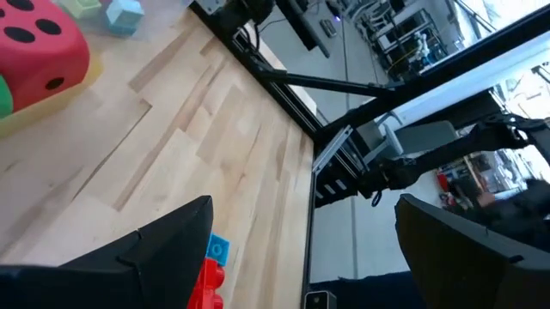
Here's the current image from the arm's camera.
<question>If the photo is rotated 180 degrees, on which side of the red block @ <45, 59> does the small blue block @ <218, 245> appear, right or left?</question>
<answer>left</answer>
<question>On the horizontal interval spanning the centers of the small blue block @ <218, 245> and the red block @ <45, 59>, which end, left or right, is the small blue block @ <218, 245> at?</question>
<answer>right</answer>
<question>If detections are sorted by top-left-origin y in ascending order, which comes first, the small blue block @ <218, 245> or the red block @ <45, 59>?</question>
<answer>the red block</answer>
